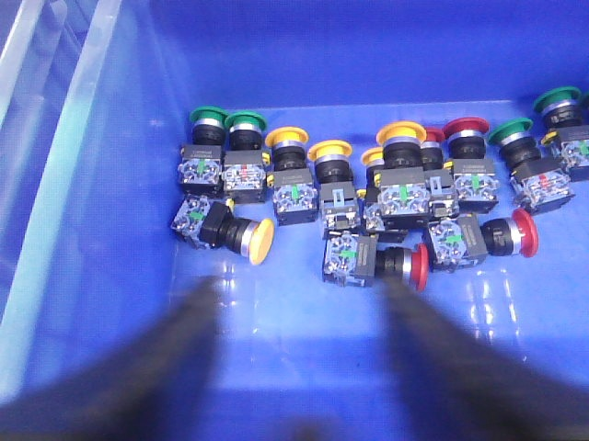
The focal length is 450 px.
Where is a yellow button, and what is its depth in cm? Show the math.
Position in the image: (262, 236)
Endpoints: (253, 263), (268, 219)
Apparent size = √((268 − 253)² + (263 − 219)²) = 46 px
Real size ≈ 3.6 cm
Depth = focal length × real size / apparent size = 450 × 3.6 / 46 = 35.2 cm
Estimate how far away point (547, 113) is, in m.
0.398
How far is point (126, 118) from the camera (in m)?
0.289
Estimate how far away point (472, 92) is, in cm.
41.6
